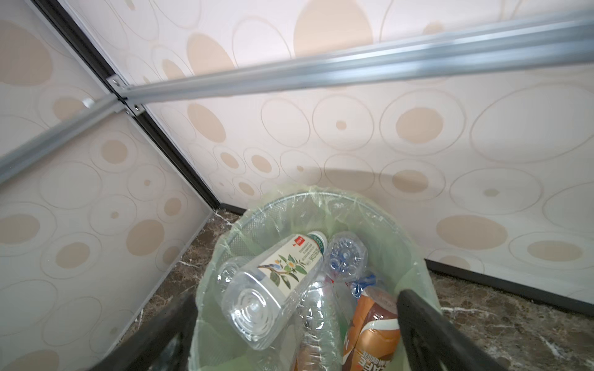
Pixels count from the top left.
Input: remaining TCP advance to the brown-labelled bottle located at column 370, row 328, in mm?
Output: Approximately 90 millimetres.
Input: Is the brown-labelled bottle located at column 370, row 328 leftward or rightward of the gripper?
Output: Right.
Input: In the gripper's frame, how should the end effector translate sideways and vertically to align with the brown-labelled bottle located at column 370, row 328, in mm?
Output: Right 92 millimetres, then down 175 millimetres.
